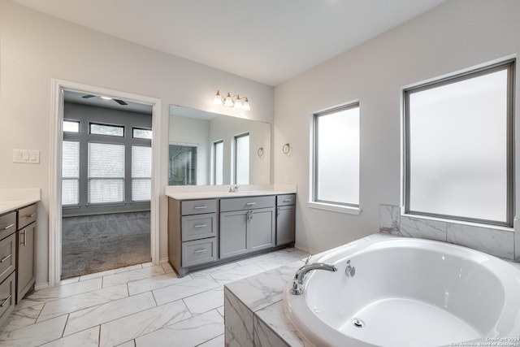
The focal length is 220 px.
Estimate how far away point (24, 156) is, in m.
1.964
